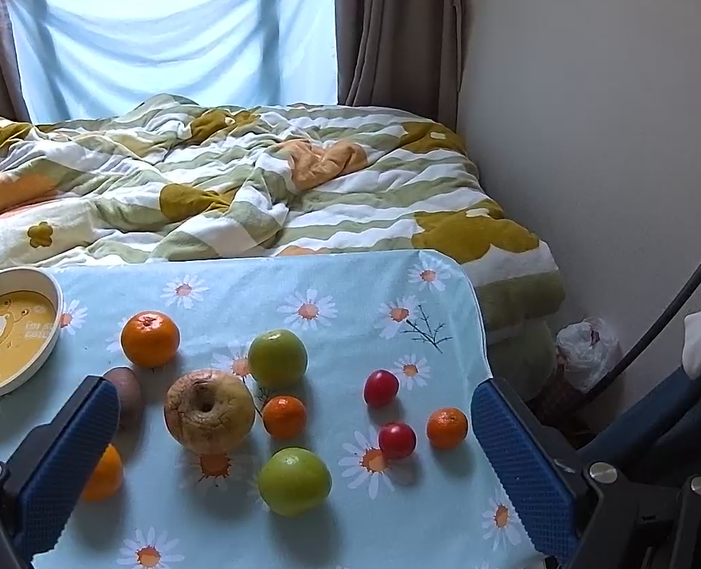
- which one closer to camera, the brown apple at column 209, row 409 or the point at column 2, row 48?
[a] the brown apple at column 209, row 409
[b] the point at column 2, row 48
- [a] the brown apple at column 209, row 409
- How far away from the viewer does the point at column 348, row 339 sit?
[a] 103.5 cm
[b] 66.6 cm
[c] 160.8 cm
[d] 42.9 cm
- [d] 42.9 cm
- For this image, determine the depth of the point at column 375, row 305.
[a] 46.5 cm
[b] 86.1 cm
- [a] 46.5 cm
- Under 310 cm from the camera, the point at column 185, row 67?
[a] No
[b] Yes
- [b] Yes
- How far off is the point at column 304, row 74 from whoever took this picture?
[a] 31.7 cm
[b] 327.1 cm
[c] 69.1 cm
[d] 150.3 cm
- [d] 150.3 cm
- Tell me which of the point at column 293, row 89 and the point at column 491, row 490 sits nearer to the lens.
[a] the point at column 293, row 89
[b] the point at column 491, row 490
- [b] the point at column 491, row 490
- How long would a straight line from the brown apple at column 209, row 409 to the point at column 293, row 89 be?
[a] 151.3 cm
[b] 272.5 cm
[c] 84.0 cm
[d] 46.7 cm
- [a] 151.3 cm
